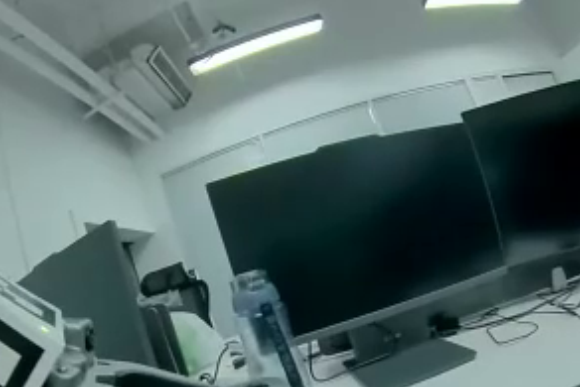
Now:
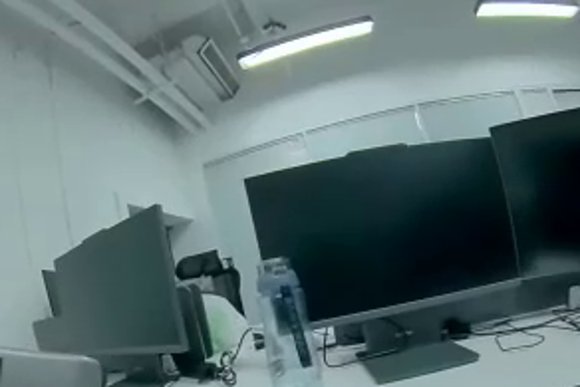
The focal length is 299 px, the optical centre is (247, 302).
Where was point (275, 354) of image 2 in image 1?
[257, 373]
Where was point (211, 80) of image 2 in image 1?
[162, 88]
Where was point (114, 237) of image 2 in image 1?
[69, 258]
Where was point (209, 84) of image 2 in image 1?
[160, 92]
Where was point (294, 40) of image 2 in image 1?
[245, 43]
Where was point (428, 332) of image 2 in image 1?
[416, 331]
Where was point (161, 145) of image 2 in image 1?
[115, 158]
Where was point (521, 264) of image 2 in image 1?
[504, 252]
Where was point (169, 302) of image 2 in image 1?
[134, 324]
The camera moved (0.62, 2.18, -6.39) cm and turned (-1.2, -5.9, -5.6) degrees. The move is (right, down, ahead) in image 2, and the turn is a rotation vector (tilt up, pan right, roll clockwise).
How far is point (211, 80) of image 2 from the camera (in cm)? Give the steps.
Same point in image 1: (162, 88)
Lens distortion: too large to triangulate
Estimated depth ≈ 263.1 cm
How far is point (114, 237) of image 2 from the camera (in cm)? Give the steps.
Same point in image 1: (69, 258)
Lens distortion: too large to triangulate
Estimated depth ≈ 69.1 cm
